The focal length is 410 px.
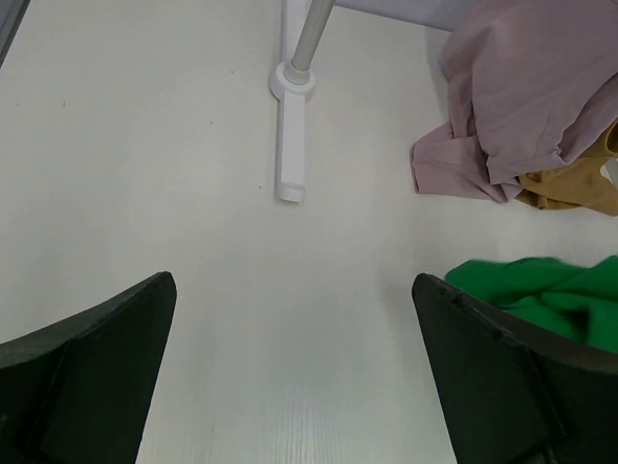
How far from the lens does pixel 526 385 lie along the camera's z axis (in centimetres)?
7.8

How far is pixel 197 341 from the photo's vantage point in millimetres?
401

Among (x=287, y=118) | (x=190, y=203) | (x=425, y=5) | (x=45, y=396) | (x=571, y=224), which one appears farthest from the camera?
(x=425, y=5)

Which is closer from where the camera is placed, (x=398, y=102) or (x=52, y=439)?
(x=52, y=439)

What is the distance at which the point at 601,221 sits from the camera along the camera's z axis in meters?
0.61

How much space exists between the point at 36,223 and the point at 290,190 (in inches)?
10.55

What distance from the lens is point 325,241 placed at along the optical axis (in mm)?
481

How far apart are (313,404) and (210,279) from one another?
16.5 cm

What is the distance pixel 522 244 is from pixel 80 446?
1.887 feet

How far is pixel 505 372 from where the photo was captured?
0.09 meters

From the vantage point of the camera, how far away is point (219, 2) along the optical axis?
1.969 ft

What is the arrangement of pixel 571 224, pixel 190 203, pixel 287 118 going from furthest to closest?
pixel 571 224 → pixel 287 118 → pixel 190 203

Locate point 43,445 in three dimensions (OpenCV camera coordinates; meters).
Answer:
(-0.048, 0.038, 0.072)

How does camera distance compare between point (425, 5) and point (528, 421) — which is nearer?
point (528, 421)

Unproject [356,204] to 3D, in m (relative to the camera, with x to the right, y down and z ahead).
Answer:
(0.059, -0.034, 0.512)

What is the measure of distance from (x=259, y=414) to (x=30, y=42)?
517 millimetres

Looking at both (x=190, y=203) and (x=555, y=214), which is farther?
(x=555, y=214)

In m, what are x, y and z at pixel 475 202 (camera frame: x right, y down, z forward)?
(0.227, -0.040, 0.561)

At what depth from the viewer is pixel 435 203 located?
543 mm

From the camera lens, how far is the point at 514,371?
3.25 inches

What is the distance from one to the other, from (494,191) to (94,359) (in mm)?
569

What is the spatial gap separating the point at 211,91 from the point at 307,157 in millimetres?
154

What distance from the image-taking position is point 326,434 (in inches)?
15.56
